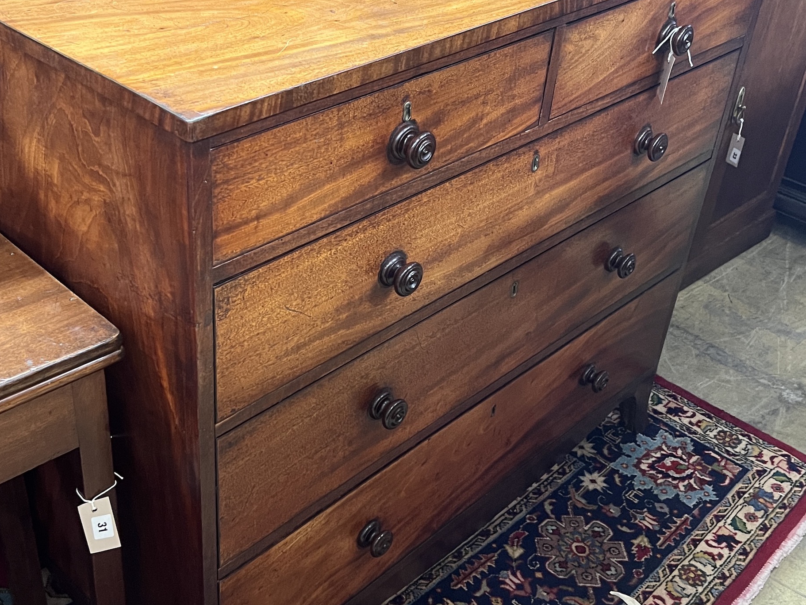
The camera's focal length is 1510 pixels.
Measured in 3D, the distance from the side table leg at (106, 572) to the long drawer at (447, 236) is 0.68 m.
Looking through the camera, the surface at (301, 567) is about 2.24 m away.
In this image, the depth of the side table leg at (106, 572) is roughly 2.12 m.
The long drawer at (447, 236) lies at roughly 2.17 m from the camera.
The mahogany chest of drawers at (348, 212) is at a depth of 1.98 m.
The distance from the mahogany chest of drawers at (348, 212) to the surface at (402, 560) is 0.75 m.
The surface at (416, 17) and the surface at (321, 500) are 0.71 m apart.
